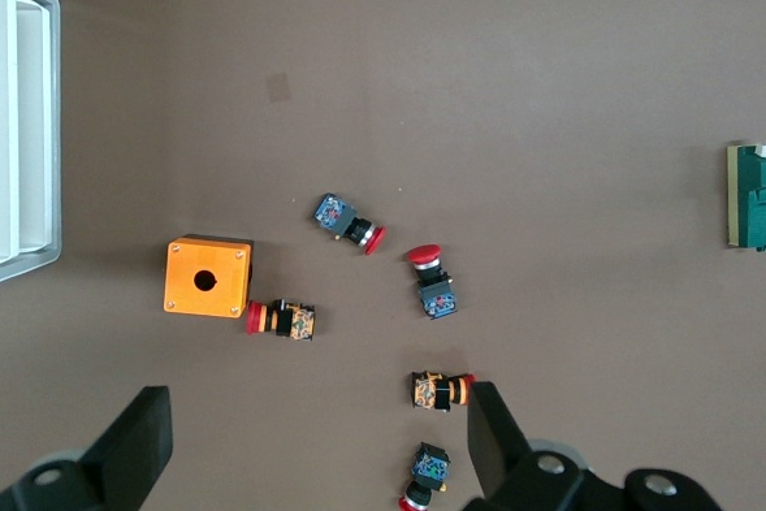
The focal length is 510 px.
Report the distance the orange box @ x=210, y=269 lies ahead of the fingertips along the gripper's heading.
1. 343 mm
2. 161 mm
3. 35 mm
4. 75 mm
-> 1
